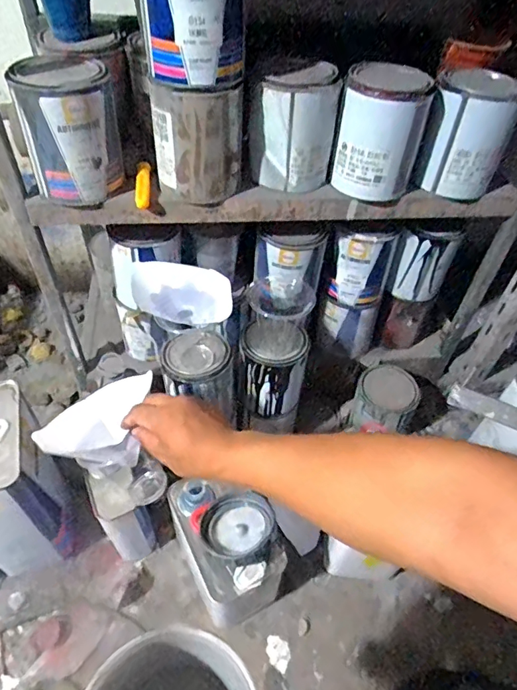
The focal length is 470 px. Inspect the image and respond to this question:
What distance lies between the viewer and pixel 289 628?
69.7cm

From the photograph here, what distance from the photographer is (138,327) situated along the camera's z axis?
31.19 inches

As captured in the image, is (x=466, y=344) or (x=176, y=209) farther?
(x=466, y=344)

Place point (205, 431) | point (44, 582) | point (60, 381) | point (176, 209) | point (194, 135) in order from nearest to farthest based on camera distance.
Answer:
point (205, 431) → point (194, 135) → point (176, 209) → point (44, 582) → point (60, 381)

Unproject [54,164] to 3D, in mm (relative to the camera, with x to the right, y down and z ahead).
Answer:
(-234, -207, 539)

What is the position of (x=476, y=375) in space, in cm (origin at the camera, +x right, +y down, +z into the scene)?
(41.3, 5.8, 89.2)

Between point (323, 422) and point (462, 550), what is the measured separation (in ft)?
2.23

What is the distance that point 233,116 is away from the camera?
55.4 cm

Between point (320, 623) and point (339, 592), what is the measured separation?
5.6cm

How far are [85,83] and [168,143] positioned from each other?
102mm

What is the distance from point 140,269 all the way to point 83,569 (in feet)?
1.55

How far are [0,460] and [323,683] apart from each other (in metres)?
0.53

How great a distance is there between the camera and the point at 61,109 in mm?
495

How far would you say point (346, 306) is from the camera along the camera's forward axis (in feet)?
2.59

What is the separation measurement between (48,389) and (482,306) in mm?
840

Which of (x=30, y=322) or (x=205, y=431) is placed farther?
(x=30, y=322)

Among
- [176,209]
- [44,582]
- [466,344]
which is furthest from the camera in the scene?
[466,344]

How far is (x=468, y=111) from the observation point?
0.55 meters

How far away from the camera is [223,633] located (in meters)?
0.68

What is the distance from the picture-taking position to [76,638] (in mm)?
655

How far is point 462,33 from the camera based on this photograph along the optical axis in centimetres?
61.8

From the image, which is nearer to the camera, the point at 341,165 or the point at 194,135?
the point at 194,135

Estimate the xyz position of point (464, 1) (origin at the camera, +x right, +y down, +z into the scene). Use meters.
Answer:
(0.264, -0.438, 0.600)
